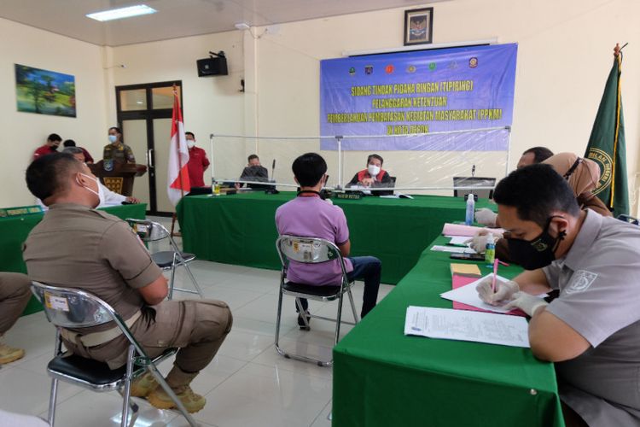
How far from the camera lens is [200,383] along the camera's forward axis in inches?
75.5

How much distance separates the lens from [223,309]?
1.57 m

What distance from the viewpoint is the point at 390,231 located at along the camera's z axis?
11.0 ft

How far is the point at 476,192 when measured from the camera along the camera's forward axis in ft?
12.5

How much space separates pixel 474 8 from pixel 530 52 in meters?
0.85

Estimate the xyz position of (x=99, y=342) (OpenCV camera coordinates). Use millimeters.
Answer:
(-710, 416, 1270)

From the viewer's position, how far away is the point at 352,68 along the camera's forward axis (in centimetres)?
541

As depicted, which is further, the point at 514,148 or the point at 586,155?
the point at 514,148

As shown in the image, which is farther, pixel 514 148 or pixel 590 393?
pixel 514 148

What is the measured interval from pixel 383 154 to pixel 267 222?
236 cm

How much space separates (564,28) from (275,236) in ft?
13.3

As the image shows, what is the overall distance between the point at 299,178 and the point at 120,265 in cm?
112

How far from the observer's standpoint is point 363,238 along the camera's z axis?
136 inches

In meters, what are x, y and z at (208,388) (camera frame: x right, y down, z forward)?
(-0.53, 0.83, 1.88)

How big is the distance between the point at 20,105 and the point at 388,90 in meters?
5.46

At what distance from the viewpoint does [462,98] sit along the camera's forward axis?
16.4 ft

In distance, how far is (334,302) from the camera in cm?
298

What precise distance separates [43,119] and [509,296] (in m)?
7.30

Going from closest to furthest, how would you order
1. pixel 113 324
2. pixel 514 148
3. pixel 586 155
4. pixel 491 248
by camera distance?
pixel 113 324 → pixel 491 248 → pixel 586 155 → pixel 514 148

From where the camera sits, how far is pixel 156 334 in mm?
1372

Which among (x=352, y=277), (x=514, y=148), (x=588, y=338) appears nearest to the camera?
(x=588, y=338)

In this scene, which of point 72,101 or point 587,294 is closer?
point 587,294

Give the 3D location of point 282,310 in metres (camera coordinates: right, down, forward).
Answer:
(-0.27, 0.70, 2.84)
